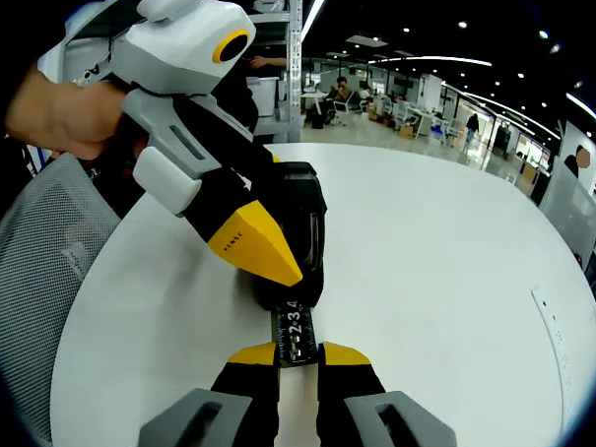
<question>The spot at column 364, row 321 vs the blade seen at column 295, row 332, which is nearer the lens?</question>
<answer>the blade seen at column 295, row 332</answer>
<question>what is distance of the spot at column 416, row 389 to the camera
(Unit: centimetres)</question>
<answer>approx. 9.1 centimetres</answer>
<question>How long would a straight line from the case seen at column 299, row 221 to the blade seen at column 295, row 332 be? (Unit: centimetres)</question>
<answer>approx. 6.5 centimetres</answer>
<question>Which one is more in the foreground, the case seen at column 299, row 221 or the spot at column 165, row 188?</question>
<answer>the spot at column 165, row 188</answer>
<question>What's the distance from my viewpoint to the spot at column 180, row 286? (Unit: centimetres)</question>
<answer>approx. 16.0 centimetres</answer>
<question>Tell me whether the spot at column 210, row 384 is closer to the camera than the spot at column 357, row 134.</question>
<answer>yes</answer>
